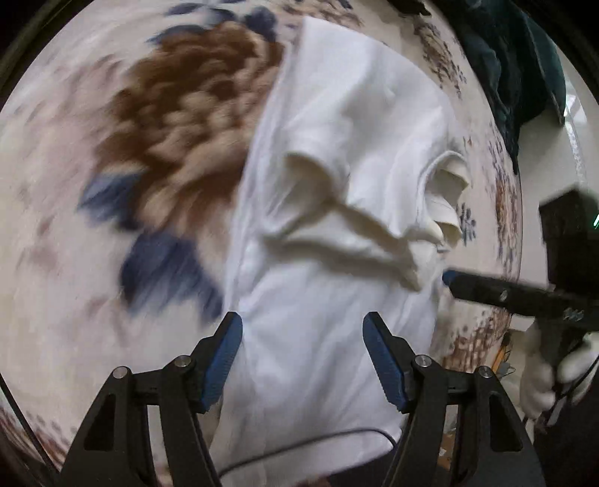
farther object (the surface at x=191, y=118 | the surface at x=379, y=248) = surface at x=379, y=248
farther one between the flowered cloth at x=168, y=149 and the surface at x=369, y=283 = surface at x=369, y=283
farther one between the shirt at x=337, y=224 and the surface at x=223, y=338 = shirt at x=337, y=224
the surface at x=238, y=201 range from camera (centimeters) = 11.2
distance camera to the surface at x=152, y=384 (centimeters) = 6.2
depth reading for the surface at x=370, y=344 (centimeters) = 10.0
